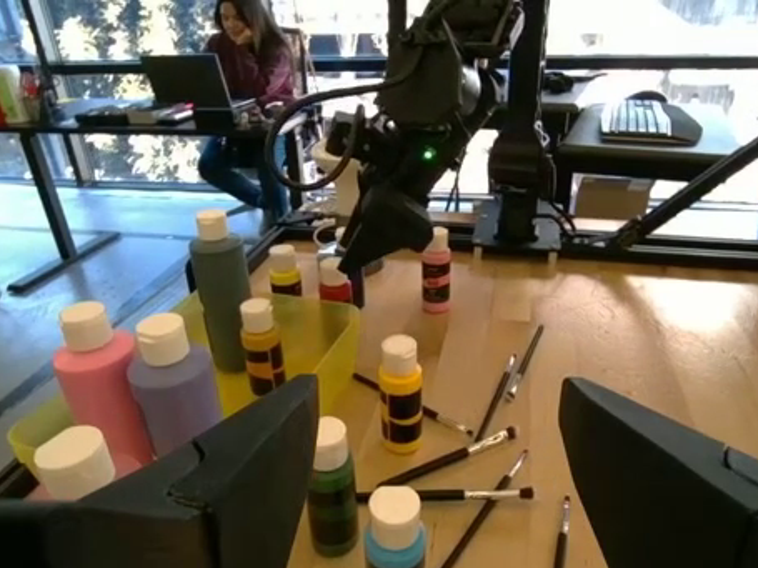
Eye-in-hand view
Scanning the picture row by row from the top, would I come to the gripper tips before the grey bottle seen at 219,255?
No
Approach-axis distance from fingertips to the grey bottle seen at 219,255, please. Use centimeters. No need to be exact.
38 centimeters
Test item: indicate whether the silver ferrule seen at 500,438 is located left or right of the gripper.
Right
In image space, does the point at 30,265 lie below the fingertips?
No
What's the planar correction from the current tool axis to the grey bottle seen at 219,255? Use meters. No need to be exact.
Left: 0.17 meters and down: 0.07 meters
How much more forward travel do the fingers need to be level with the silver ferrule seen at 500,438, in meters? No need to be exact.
0.30 meters
